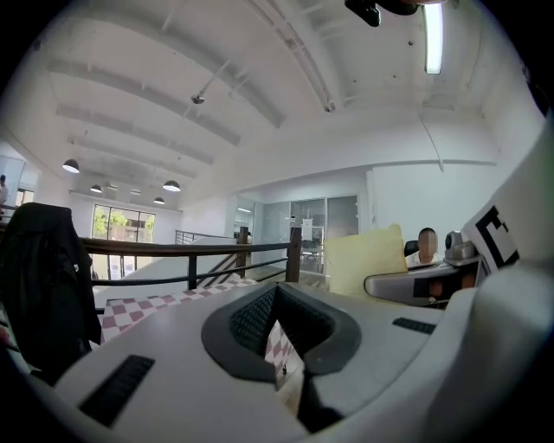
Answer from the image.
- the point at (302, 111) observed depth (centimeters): 228
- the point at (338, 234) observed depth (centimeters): 365
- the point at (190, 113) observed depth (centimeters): 235
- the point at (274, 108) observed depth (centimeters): 234
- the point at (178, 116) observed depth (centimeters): 233
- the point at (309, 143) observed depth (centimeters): 228
